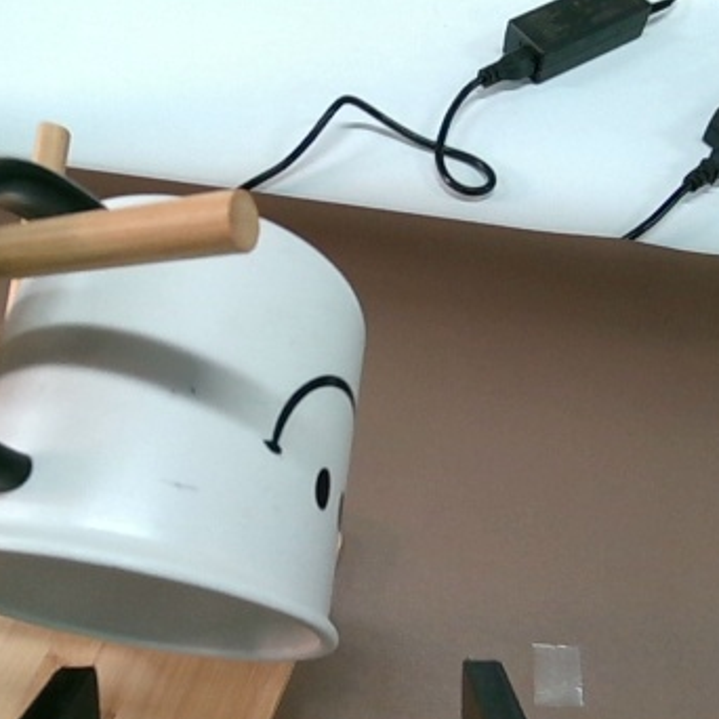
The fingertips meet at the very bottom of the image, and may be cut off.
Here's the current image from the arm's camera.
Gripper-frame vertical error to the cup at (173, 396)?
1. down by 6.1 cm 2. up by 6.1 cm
2
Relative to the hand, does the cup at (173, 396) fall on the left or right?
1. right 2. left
2
